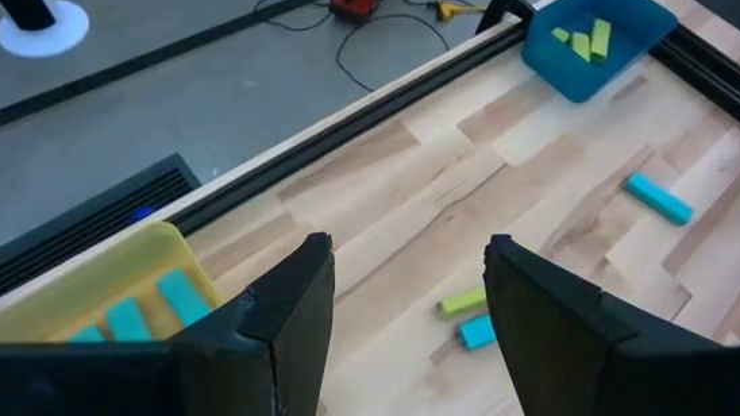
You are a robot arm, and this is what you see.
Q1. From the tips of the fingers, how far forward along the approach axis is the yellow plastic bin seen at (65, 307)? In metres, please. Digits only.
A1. 0.204

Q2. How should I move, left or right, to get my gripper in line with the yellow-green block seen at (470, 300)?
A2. right

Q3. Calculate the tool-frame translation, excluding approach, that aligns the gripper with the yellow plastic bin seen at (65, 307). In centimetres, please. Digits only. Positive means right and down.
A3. [-26.6, 16.9]

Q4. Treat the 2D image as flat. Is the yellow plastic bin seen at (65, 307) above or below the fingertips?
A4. below

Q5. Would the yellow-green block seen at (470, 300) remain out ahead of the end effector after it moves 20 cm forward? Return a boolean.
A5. true

